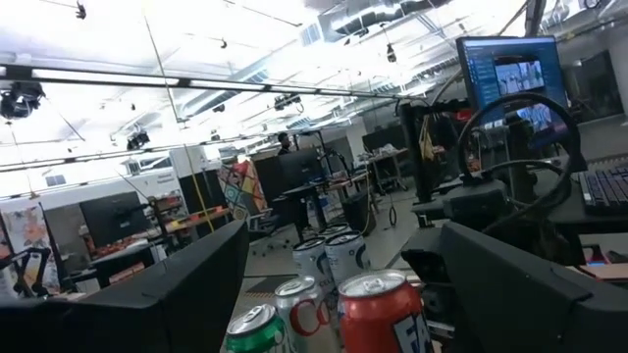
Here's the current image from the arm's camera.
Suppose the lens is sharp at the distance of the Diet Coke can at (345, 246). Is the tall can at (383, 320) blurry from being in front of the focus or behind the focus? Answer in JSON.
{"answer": "in front of the focus"}
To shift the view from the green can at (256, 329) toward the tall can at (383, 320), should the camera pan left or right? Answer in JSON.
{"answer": "right"}
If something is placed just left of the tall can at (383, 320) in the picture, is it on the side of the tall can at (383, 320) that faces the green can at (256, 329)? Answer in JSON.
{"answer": "yes"}
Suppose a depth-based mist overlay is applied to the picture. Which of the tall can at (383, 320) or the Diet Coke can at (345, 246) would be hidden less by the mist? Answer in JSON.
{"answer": "the tall can"}
